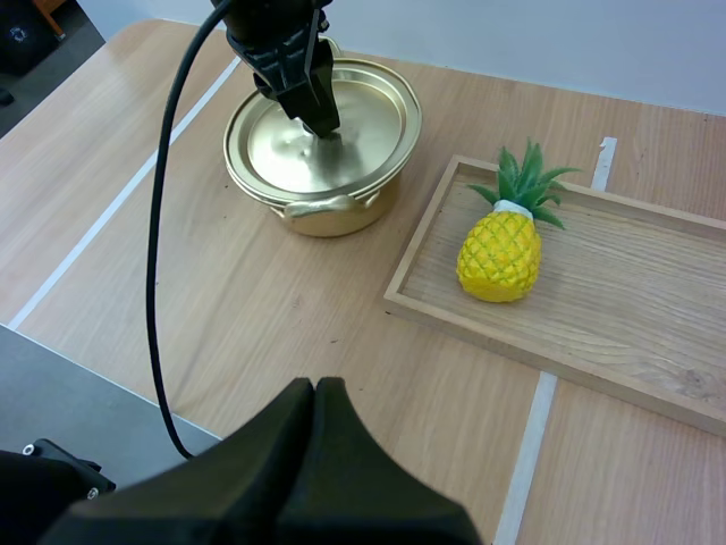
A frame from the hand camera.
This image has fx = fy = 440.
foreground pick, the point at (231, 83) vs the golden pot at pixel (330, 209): The golden pot at pixel (330, 209).
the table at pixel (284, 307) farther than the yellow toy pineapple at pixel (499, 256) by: 0.08 m.
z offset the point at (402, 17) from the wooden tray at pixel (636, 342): 0.16 m.
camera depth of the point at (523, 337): 0.33 m.
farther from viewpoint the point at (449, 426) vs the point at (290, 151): The point at (290, 151).
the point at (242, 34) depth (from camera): 0.26 m.
